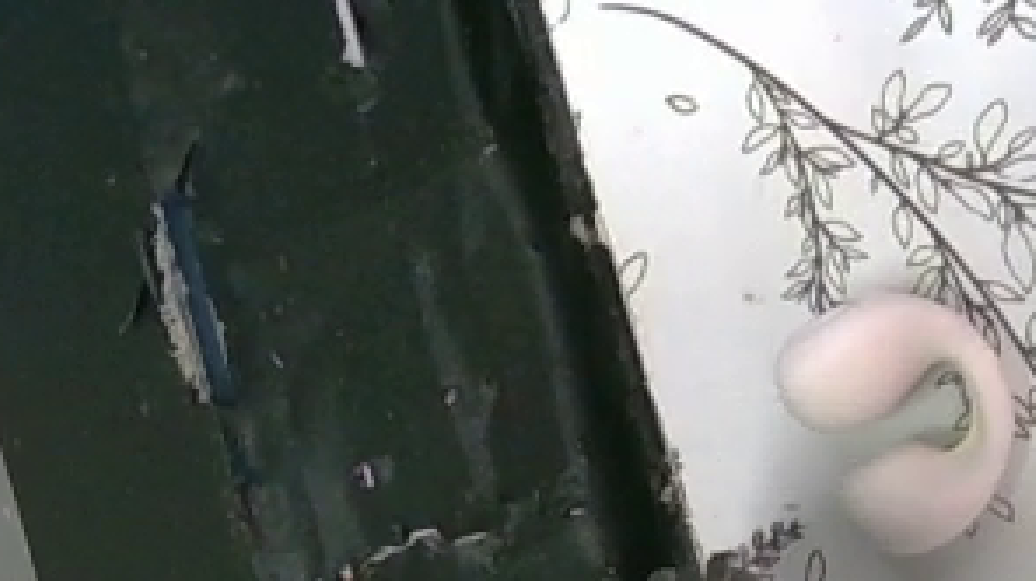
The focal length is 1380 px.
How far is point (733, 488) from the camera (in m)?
0.17
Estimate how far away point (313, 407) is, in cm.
20.5
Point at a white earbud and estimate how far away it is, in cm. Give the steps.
Pixel: (894, 372)
Edges: (848, 306), (974, 520)
Size in the image = sqrt((974 - 848)^2 + (520 - 306)^2) = 248 px
True size: about 2.8 cm
Depth = focal length * true size / size in the image = 1380 * 2.8 / 248 = 15.6 cm
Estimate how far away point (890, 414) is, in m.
0.16
